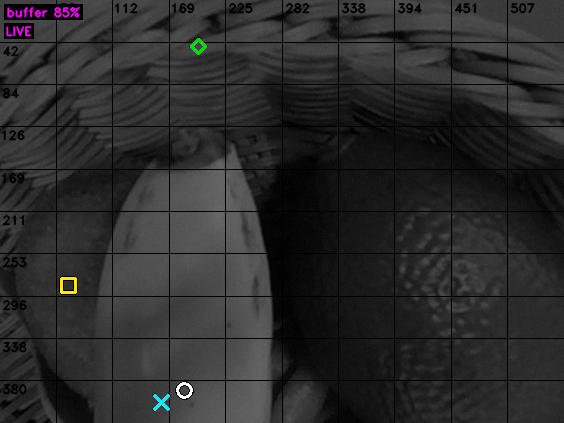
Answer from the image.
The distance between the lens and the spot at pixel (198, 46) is 5.1 inches.
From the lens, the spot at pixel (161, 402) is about 4.9 inches away.
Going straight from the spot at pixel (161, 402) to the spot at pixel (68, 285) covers 1.6 inches.
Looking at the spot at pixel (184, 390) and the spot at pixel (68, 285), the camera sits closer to the spot at pixel (184, 390).
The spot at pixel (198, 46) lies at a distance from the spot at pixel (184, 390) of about 2.6 inches.
